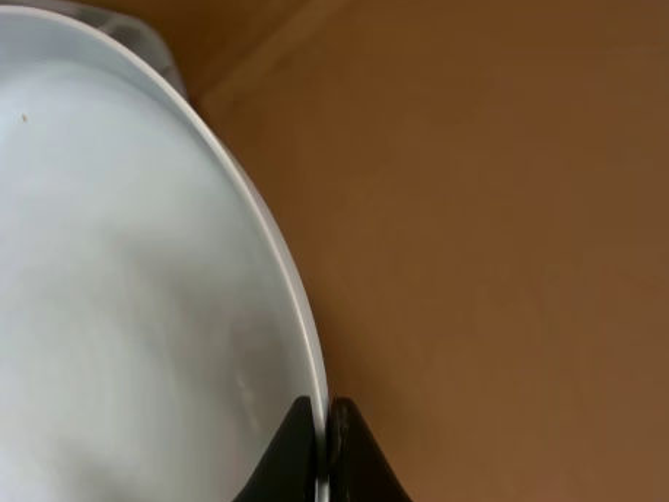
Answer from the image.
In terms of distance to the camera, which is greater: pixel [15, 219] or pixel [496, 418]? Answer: pixel [496, 418]
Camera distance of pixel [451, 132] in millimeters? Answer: approximately 382 millimetres
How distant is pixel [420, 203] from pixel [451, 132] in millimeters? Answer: approximately 63 millimetres
